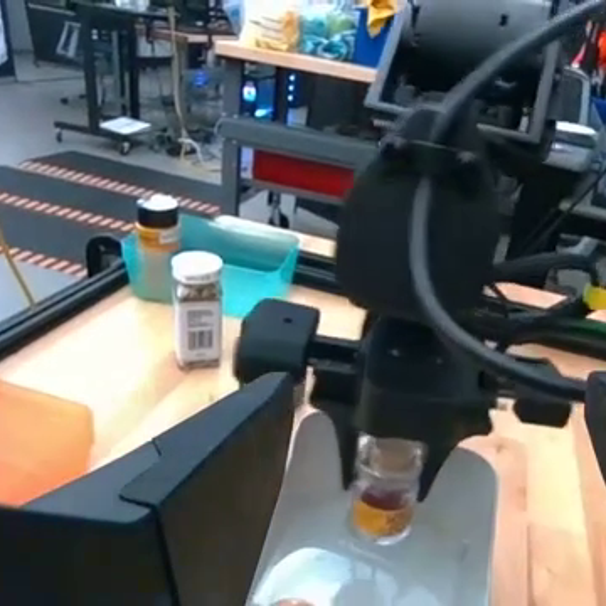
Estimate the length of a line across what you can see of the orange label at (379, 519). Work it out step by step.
True size ~ 3.4 cm
Edge pixels: (353, 516), (408, 524)
Apparent size = sqrt((408 - 353)**2 + (524 - 516)**2) = 56 px
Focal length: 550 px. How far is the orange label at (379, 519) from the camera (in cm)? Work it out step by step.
Depth = focal length * true size / apparent size = 550 * 3.4 / 56 = 33.4 cm
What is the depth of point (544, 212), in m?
1.142
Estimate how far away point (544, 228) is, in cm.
114.3
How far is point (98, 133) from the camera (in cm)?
391.7
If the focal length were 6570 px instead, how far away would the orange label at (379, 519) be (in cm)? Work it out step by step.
Depth = focal length * true size / apparent size = 6570 * 3.4 / 56 = 398.9 cm
